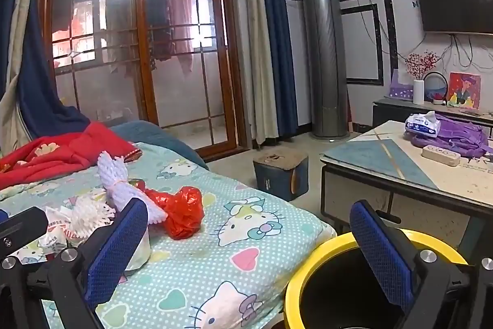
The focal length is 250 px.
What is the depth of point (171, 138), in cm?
122.0
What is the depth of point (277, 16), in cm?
207.9
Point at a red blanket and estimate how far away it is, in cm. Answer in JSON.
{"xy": [45, 158], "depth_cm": 53.5}
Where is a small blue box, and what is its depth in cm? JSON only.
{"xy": [281, 171], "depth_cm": 134.4}
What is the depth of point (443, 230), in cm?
54.4
